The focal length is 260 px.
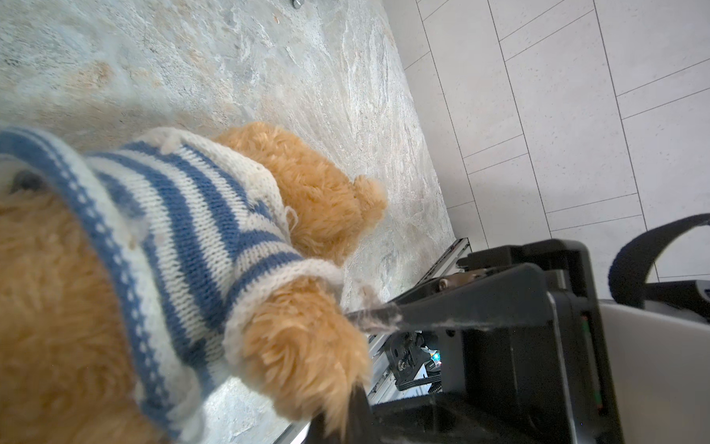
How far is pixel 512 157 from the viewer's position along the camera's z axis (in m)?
0.598

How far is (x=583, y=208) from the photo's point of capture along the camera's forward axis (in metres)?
0.554

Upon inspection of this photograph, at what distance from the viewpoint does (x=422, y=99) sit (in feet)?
2.187

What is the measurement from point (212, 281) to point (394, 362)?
34.3 centimetres

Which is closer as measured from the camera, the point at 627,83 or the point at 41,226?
the point at 41,226

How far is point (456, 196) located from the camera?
682 millimetres

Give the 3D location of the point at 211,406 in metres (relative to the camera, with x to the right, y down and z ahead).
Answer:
(-0.116, 0.139, 0.200)

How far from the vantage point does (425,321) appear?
9.7cm

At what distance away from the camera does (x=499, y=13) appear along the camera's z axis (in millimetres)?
551

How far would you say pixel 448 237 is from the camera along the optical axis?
24.19 inches

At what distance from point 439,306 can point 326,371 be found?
4.8 cm

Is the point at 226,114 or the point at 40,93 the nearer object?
the point at 40,93

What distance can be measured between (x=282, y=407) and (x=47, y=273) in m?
0.066

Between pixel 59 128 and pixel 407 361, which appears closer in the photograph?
pixel 59 128

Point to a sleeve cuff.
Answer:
(287,280)

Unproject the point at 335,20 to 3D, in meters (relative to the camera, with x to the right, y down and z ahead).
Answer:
(-0.034, -0.306, 0.447)

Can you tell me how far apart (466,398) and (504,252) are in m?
0.071

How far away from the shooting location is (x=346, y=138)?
405 mm

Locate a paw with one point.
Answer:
[303,354]
